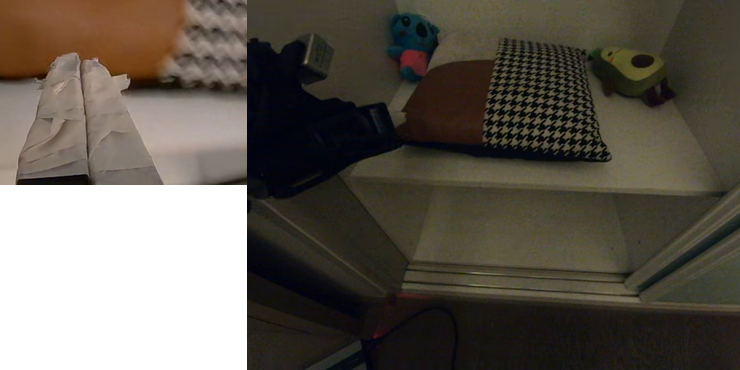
Give me the depth of pixel column 82, row 43. Give it in mm. Reply in plain English. Maybe 215mm.
how far between pixel column 108, row 35 and pixel column 242, row 33
Give it in mm. Reply in plain English. About 128mm.
What's the z-distance of pixel column 29, row 29 from the camera in mm? Reply in plain English. It's about 195mm away.
Estimate how far from the lens pixel column 108, row 35 is. Give it in mm. Reply in plain English. Roughly 223mm from the viewpoint.
